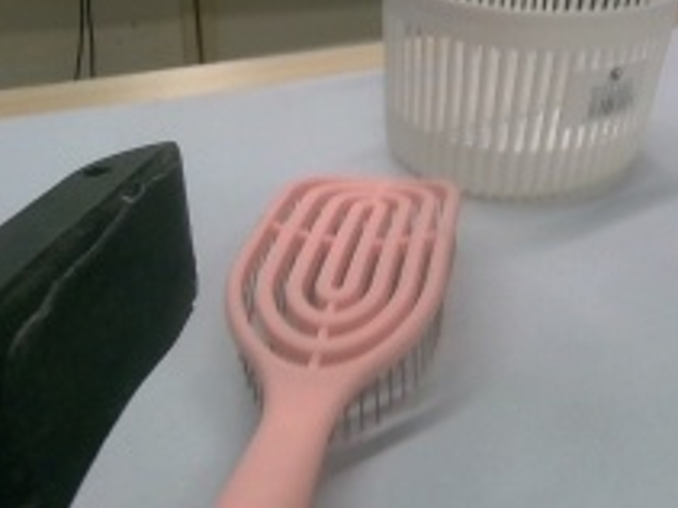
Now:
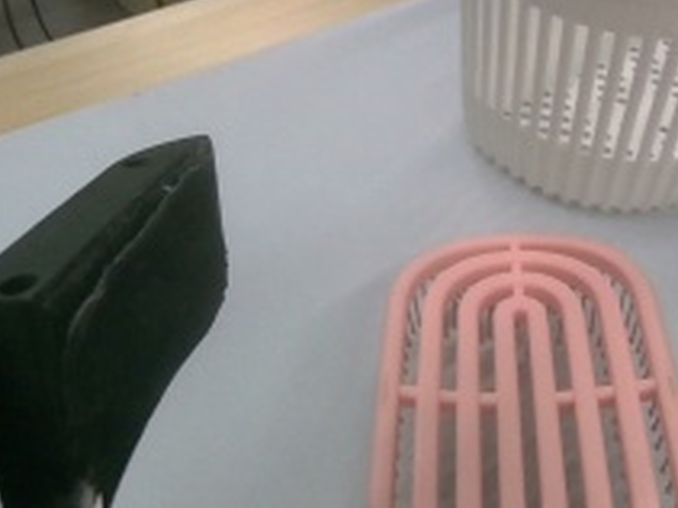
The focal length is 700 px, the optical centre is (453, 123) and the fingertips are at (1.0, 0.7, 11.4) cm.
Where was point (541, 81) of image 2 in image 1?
[433, 90]
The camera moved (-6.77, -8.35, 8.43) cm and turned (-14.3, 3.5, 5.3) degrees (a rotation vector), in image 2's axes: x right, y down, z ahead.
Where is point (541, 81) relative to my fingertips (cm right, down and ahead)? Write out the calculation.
Match in image 1: (433, 90)
Lens distortion: small
With the camera's turn undone = (433, 90) rotated by (14.3, -3.5, -5.3) degrees = (377, -87)
Disparity in y = -87 - 81 = -168 px
Pixels from centre = -87 - 123 = -210 px
Depth = (focal length * move down - pixels from centre * move ahead) / disparity = (700 * (-8.35) - (-210) * 8.43) / (-168) = (-5845 - (-1770.3)) / (-168) = -4074.7 / (-168) = 24.3 cm
Right of the camera = (x - centre x) * depth / focal length = (541 - 453) * 24.3 / 700 = 3.1 cm
Down from the camera = (y - centre y) * depth / focal length = (81 - 123) * 24.3 / 700 = -1.5 cm
Offset = (right, down, depth) - fingertips = (3.1, -1.5, 24.3) - (1.0, 0.7, 11.4) = (2.1, -2.2, 12.9) cm
Between the fingers? no
